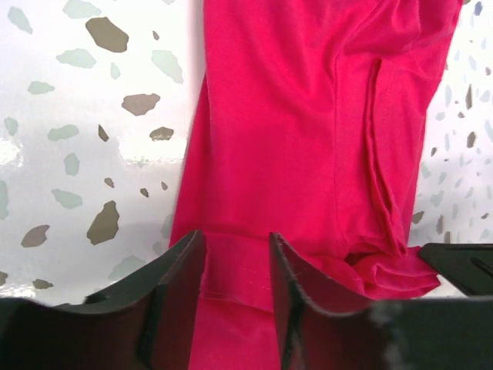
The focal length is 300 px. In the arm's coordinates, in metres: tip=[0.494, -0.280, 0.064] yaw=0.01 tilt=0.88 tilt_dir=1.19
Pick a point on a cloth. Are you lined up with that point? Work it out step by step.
Cloth: at (285, 122)
Where the gripper would land, going straight down: (211, 225)
Gap right in the image ≈ 0.052 m
Gap up in the image ≈ 0.064 m
Image right, in the arm's axes = (cos(yaw), sin(yaw)) = (cos(0.01), sin(0.01)) = (1.000, 0.010)
Image up, in the arm's axes = (-sin(yaw), cos(yaw)) = (-0.010, 1.000)
Move = gap right × image right + gap up × image up = 0.052 × (1.000, 0.010) + 0.064 × (-0.010, 1.000) = (0.051, 0.065) m
New position = tip + move = (0.494, -0.280) + (0.051, 0.065) = (0.545, -0.215) m
Distance to move = √(0.051² + 0.065²) = 0.083 m
Lined up (within 0.02 m)? 0.083 ≥ 0.02, so no
